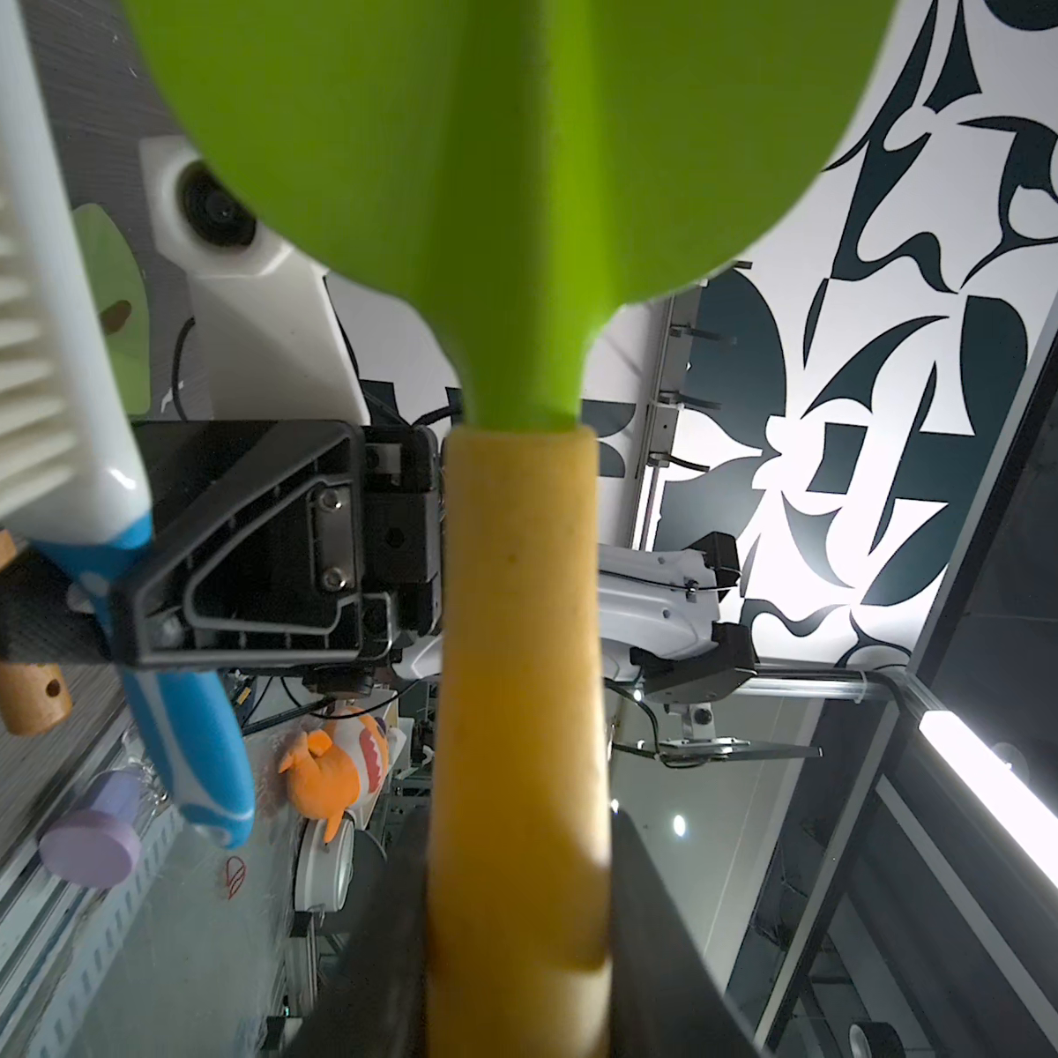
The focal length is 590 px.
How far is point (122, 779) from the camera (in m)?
0.32
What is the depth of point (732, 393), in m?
0.74
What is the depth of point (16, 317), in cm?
7.4
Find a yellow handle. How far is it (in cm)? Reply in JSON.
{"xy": [517, 857], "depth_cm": 6.3}
